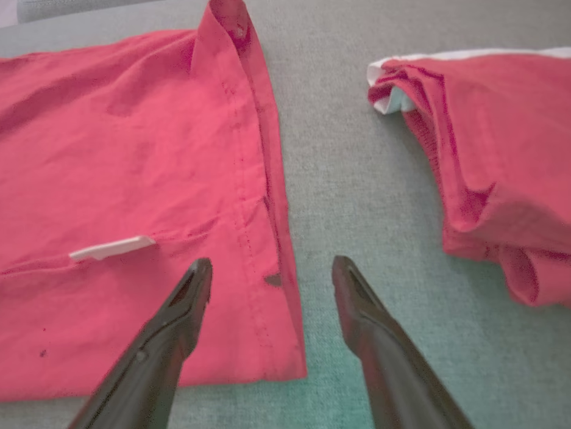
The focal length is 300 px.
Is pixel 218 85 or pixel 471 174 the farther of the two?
pixel 218 85

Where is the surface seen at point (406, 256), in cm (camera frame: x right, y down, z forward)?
(5.7, 2.0, 14.7)

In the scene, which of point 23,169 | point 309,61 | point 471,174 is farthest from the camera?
point 309,61

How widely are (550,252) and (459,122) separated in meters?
0.056

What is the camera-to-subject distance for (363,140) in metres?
0.181

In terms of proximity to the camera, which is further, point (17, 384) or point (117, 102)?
point (117, 102)

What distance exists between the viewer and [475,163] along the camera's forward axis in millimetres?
107

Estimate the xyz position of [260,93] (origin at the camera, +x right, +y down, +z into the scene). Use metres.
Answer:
(-0.016, -0.079, 0.197)

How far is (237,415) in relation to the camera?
121 millimetres

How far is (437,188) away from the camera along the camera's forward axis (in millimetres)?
163

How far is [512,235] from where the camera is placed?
10.4cm

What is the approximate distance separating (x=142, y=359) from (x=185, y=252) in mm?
82

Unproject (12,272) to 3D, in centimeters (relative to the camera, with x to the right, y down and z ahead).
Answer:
(-13.8, 2.9, 14.1)

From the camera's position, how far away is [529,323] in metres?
0.133

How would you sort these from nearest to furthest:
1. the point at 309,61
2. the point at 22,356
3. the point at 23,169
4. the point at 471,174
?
the point at 471,174, the point at 22,356, the point at 23,169, the point at 309,61

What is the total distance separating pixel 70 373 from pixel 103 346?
0.058ft

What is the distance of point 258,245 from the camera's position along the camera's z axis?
141mm

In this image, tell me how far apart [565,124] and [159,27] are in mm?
297

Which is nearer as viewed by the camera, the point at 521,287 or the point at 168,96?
the point at 521,287

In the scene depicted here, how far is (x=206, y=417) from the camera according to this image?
12.1 cm

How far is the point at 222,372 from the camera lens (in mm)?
122

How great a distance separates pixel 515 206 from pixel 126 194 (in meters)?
0.173

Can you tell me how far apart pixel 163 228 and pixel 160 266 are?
0.066 feet
